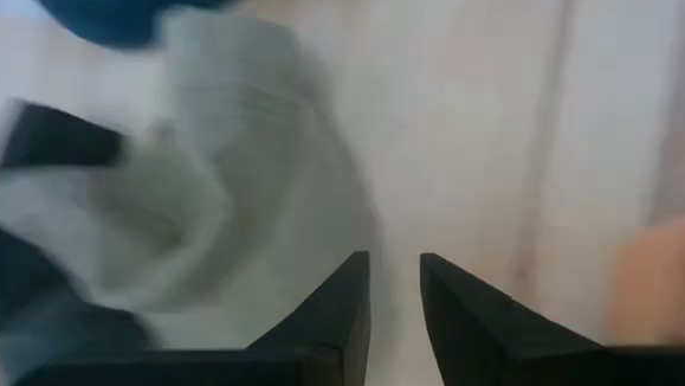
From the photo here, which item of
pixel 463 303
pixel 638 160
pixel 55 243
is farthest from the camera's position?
pixel 55 243

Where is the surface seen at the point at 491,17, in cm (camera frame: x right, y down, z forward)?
(7.1, -8.3, 17.9)

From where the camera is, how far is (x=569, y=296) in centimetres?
16.5

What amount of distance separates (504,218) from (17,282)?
268mm

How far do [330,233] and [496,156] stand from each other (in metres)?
0.09

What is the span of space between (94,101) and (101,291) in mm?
159

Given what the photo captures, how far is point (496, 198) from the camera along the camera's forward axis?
177 millimetres

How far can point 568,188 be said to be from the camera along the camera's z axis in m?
0.17

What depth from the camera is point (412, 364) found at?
18.9cm

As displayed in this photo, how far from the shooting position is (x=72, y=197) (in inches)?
7.65

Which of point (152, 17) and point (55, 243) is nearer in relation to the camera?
point (55, 243)

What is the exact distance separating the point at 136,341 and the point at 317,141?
16.6 centimetres

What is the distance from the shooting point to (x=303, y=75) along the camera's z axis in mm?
204

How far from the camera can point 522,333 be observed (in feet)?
0.20

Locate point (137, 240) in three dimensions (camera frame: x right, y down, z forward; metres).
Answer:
(-0.096, 0.023, 0.182)

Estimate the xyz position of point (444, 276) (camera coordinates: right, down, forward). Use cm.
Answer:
(2.3, 1.9, 8.6)

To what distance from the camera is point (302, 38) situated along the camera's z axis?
21.4cm

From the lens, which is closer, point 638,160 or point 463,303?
point 463,303

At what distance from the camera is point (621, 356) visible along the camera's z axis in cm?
3.5

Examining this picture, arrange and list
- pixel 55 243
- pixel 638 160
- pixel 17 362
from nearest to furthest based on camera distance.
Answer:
pixel 638 160 → pixel 55 243 → pixel 17 362

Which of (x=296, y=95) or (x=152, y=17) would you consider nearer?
(x=296, y=95)

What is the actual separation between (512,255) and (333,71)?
0.13 metres
